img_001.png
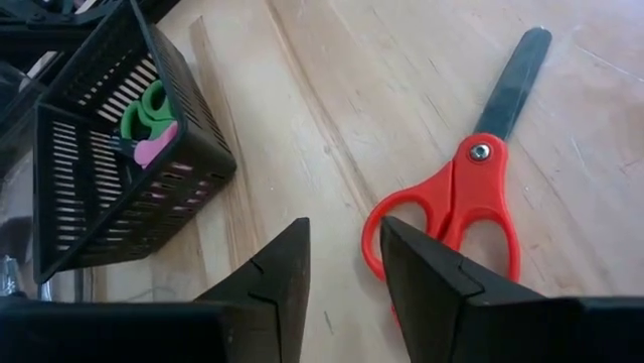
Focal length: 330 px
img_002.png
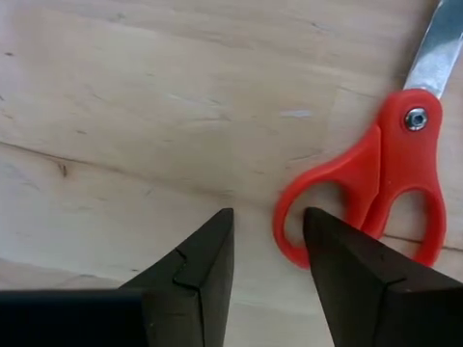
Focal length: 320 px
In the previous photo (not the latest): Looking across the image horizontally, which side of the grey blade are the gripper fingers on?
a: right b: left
b

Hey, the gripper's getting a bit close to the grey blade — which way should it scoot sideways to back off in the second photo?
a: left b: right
a

